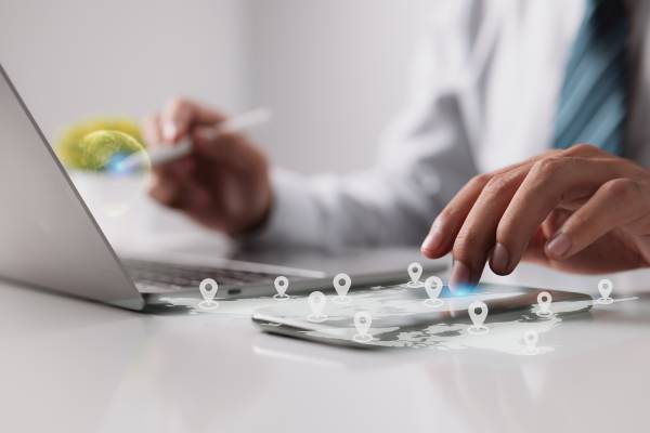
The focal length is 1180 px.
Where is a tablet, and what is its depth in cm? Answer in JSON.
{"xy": [415, 316], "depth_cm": 69.4}
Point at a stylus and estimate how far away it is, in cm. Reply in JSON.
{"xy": [186, 144], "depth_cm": 111.1}
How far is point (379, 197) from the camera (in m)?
1.31
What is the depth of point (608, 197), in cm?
72.9
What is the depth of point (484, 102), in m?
1.31
